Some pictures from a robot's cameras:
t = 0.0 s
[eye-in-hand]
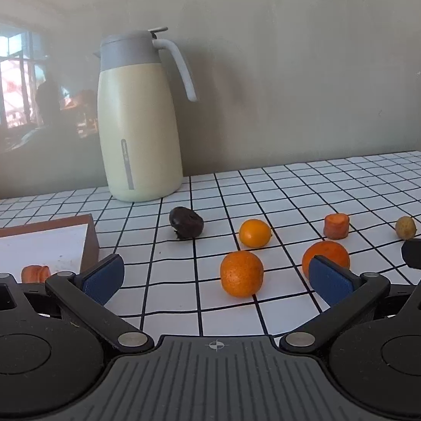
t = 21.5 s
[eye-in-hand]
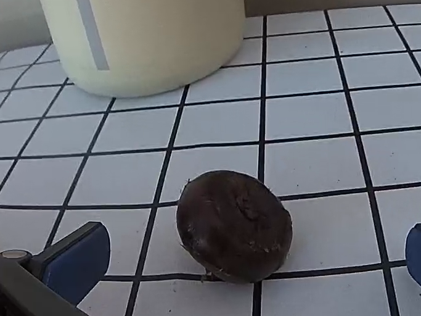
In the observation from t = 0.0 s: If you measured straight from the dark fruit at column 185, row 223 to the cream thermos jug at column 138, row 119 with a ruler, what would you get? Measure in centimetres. Approx. 19 cm
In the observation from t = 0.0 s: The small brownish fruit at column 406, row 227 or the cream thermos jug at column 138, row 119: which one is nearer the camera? The small brownish fruit
